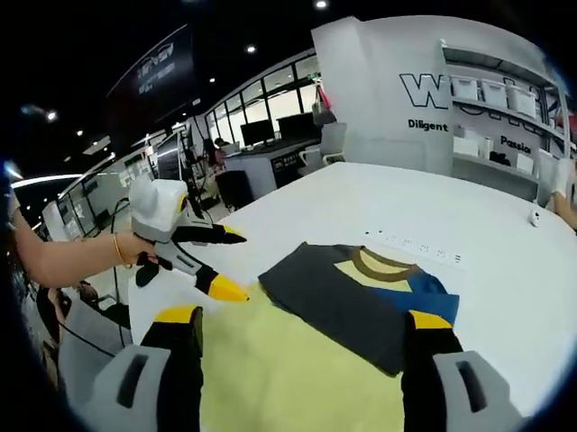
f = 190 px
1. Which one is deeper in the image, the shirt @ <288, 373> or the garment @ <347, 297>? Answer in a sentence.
The garment sits farther back.
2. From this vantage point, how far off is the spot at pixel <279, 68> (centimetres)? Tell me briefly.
Roughly 297.7 centimetres.
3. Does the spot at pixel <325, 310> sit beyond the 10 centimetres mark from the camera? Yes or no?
Yes.
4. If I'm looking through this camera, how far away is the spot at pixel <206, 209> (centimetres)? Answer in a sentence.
I'd estimate 314.6 centimetres.
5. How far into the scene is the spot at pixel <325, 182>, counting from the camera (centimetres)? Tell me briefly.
79.9 centimetres, roughly.
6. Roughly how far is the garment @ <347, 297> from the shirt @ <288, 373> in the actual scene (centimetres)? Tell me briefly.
roughly 15.5 centimetres
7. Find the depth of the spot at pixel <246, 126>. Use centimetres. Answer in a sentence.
It's about 250.0 centimetres away.
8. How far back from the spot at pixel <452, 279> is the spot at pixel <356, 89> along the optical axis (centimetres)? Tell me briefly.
Approximately 167.2 centimetres.
